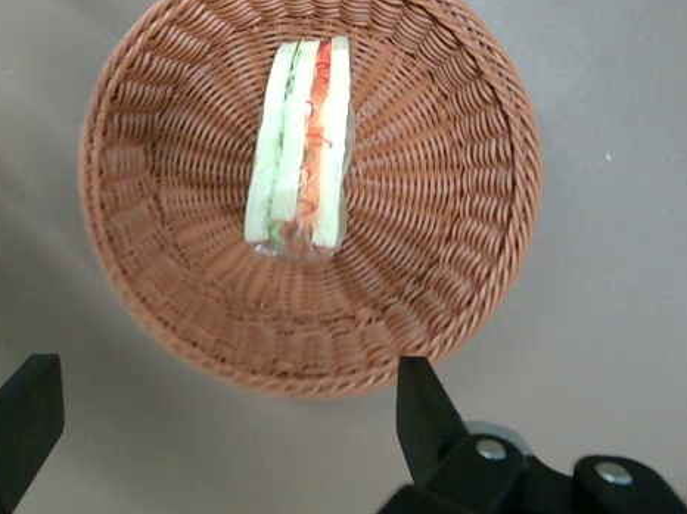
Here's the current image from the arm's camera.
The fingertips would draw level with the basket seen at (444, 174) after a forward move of 9in.
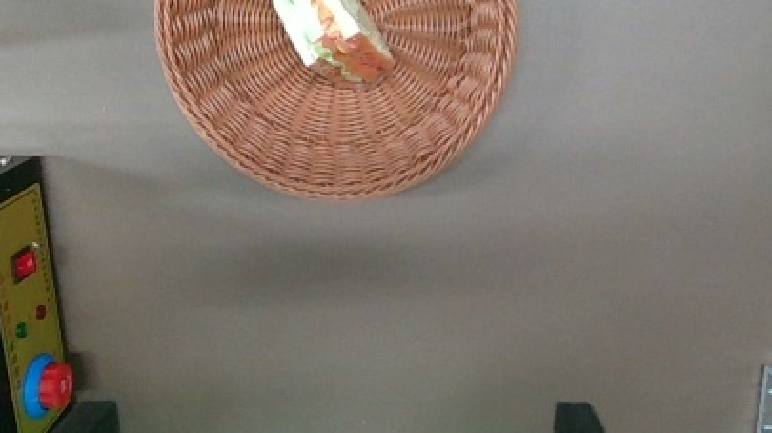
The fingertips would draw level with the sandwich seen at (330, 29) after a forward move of 15in.
